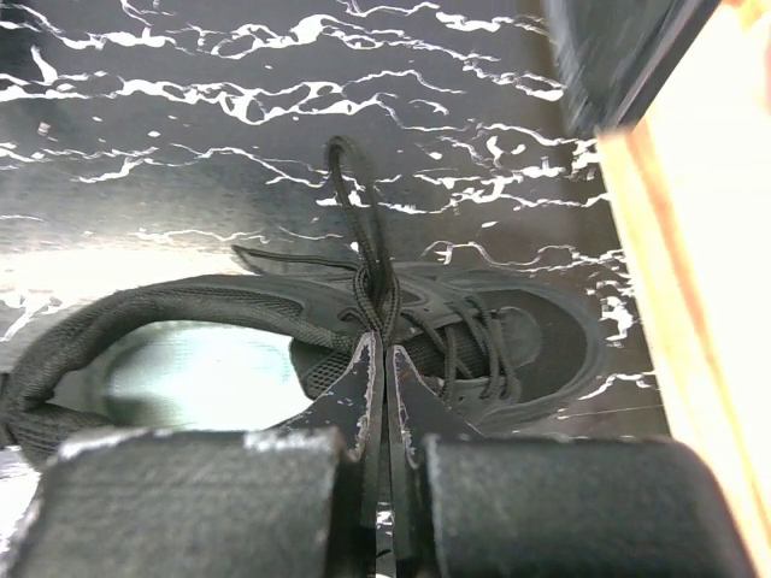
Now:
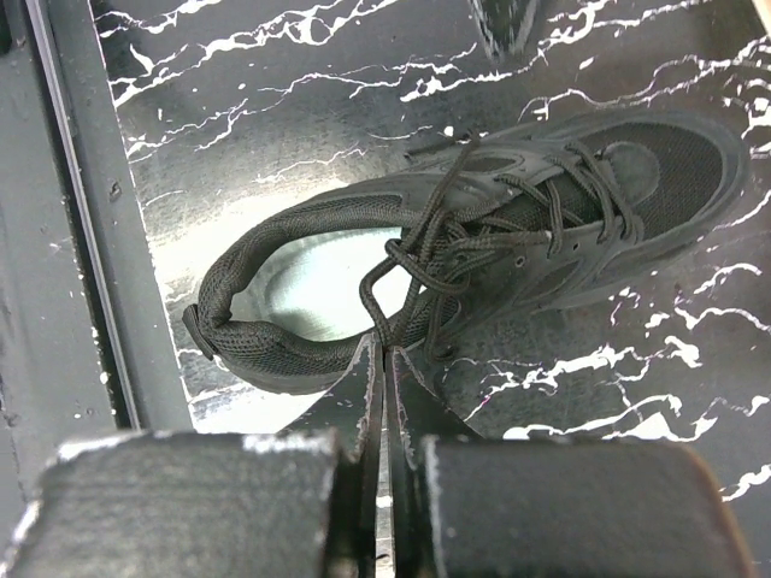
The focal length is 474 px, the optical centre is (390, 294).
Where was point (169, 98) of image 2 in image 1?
[61, 116]
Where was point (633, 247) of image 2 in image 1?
[508, 407]
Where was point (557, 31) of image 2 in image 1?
[469, 190]
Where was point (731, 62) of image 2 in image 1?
[596, 261]
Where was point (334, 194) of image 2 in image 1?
[228, 281]
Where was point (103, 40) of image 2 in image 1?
[2, 29]
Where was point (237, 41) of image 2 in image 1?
[164, 90]
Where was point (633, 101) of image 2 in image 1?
[519, 269]
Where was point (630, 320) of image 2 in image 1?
hidden
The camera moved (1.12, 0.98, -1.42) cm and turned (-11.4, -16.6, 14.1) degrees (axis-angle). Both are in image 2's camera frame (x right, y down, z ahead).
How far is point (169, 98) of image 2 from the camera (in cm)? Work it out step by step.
Same point in image 1: (61, 116)
Lens distortion: small
Without the rotation = (61, 116) rotated by (11.4, 16.6, -14.1) degrees = (178, 103)
Parallax in x = 178 - 169 = 9 px, too small to triangulate
Depth by eye: about 29.5 cm
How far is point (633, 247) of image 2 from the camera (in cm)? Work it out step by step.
Same point in image 1: (508, 407)
Lens distortion: small
Without the rotation = (508, 407) rotated by (11.4, 16.6, -14.1) degrees = (680, 266)
Parallax in x = 680 - 633 = 47 px
Pixels from centre = 680 - 390 = 290 px
Depth = (focal length * move right - pixels from centre * move ahead) / parallax = (474 * 1.12 - 290 * (-1.42)) / 47 = (530.88 - (-411.8)) / 47 = 942.68 / 47 = 20.1 cm
